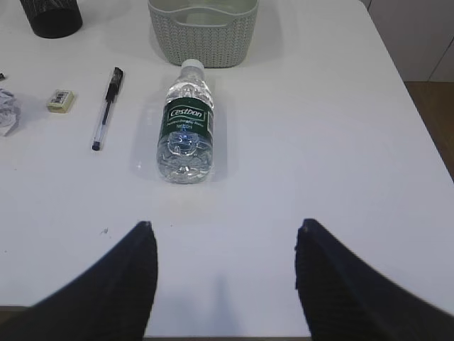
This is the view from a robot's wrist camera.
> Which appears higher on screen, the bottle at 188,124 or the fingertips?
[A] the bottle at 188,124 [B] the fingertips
[A] the bottle at 188,124
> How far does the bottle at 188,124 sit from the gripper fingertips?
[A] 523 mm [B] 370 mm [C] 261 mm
[C] 261 mm
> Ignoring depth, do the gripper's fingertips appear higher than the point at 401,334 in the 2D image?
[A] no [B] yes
[B] yes
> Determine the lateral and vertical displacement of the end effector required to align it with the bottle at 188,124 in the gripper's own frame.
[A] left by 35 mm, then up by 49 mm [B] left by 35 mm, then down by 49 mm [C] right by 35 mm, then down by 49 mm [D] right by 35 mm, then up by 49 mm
[B] left by 35 mm, then down by 49 mm
